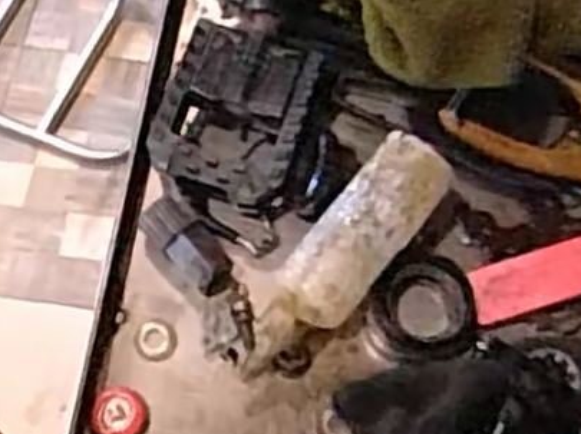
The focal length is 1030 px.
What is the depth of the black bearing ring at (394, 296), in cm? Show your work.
Edges: (367, 308), (476, 308)
Real size ≈ 5.3 cm
Size in the image = 476 - 367 = 109 px
Distance from the camera = focal length × real size / size in the image = 1030 × 5.3 / 109 = 50.1 cm
